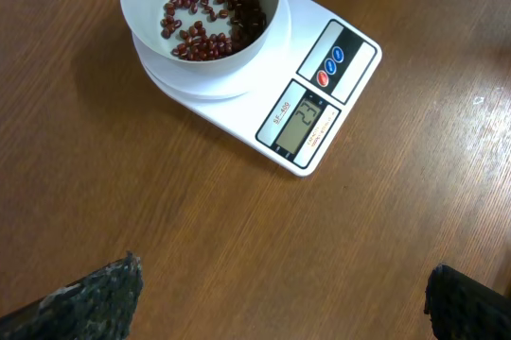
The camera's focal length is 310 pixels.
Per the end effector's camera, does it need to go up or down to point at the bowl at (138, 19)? up
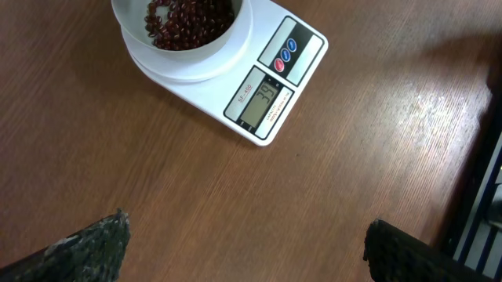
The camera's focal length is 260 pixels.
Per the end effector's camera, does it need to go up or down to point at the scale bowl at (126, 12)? up
